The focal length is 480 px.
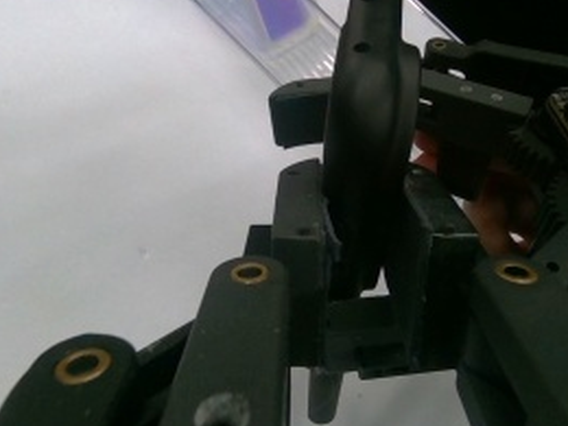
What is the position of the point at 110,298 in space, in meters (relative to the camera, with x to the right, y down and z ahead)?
(-0.085, 0.041, 0.237)

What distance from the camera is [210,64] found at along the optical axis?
33.7cm

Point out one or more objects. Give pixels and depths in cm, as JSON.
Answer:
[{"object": "case", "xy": [370, 129], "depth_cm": 8.3}]

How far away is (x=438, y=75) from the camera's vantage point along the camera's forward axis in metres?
0.167

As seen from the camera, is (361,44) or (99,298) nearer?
(361,44)

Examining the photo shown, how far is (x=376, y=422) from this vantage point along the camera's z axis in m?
0.258

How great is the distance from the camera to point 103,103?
0.946ft

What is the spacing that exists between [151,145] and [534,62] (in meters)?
0.209

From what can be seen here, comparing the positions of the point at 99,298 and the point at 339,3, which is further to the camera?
the point at 339,3

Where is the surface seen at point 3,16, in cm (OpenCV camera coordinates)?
(-17.2, -12.0, 29.1)

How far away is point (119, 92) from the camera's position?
0.296 meters

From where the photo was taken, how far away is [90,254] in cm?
24.3

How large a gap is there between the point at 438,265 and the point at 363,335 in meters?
0.024

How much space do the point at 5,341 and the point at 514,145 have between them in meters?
0.219

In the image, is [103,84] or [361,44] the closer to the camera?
[361,44]

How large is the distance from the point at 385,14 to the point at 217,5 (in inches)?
12.18

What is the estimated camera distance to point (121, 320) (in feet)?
0.766

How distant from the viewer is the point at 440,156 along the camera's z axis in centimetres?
17.0
